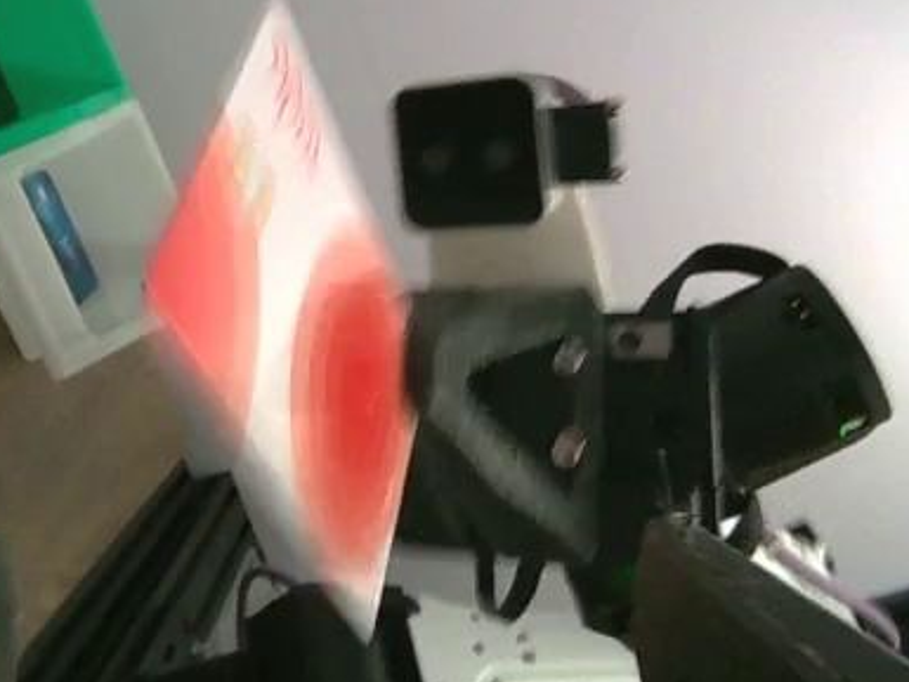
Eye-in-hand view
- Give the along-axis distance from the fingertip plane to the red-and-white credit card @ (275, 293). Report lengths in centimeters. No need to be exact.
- 4 cm
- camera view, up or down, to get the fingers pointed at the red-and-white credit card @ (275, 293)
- up
